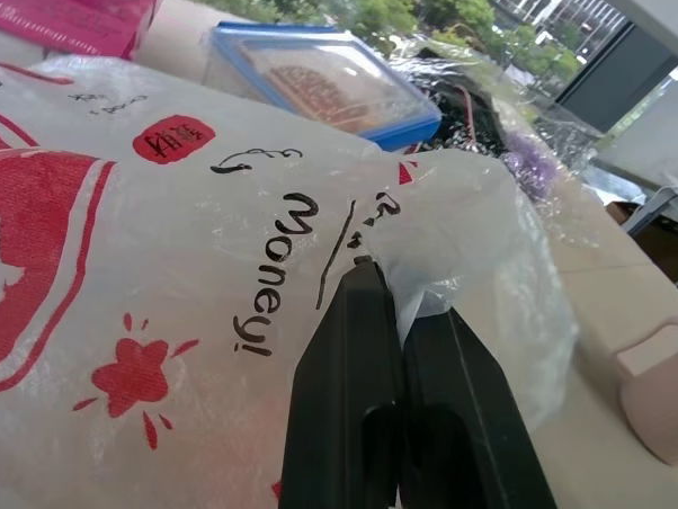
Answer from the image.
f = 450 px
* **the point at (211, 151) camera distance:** 13.4 cm
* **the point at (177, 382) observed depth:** 10.5 cm
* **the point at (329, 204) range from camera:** 12.2 cm
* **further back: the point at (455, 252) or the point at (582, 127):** the point at (582, 127)
